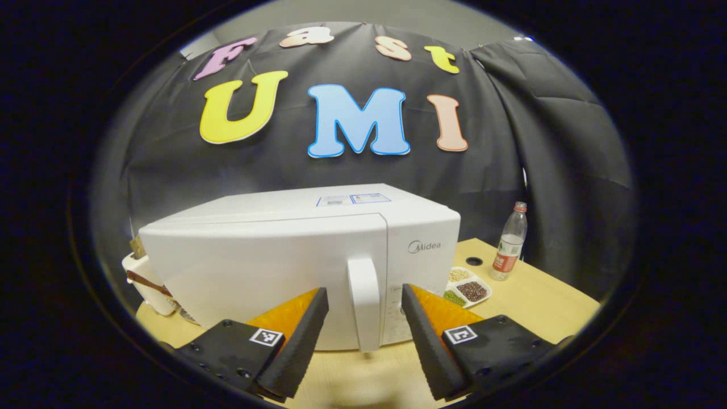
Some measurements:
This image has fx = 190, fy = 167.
How far is it from the plastic bottle at (510, 242) over to the point at (462, 115)? 659 mm
What distance separates the point at (282, 295) from the camera? 153 mm
Relative to the camera, is the point at (255, 111) farther off than the point at (278, 298)? yes
Measure the divided snack dish at (467, 288) to the point at (399, 170), straight line. 497 mm
Does the camera see the microwave at (296, 256) at a greater distance than the point at (500, 307)? no
